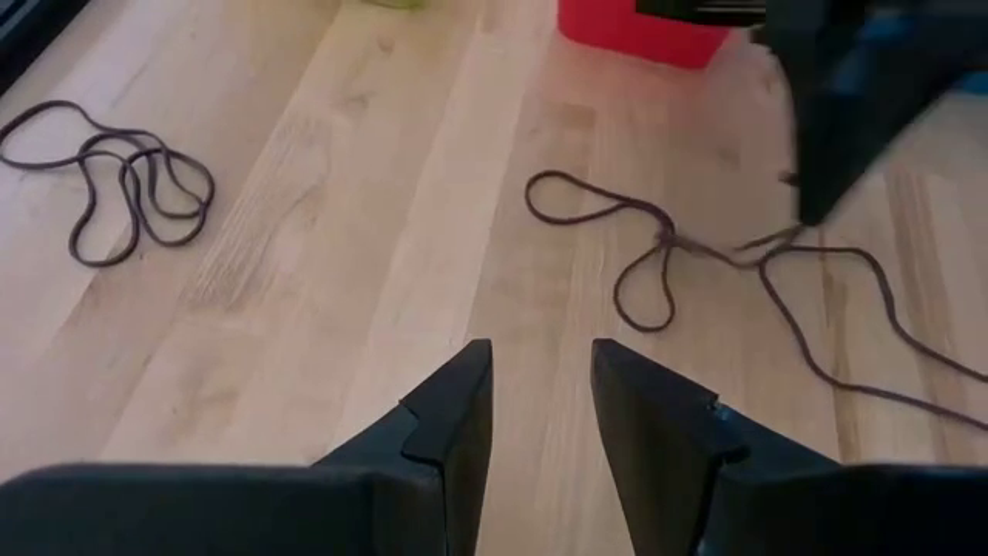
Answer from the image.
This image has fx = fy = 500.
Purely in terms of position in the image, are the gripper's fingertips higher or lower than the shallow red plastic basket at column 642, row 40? Lower.
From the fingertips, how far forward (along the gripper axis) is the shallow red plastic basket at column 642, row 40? Approx. 0.275 m.
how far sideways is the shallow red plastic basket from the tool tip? Right by 0.086 m.
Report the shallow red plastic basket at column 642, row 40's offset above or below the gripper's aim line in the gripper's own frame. Up by 0.094 m.
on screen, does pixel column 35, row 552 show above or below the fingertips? Below.
